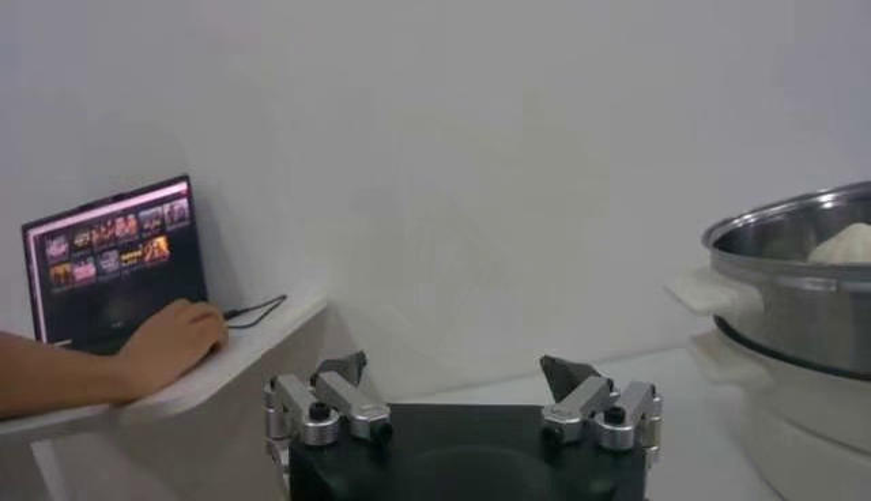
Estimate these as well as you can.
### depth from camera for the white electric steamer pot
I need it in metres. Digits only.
0.302

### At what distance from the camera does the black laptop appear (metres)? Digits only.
0.756

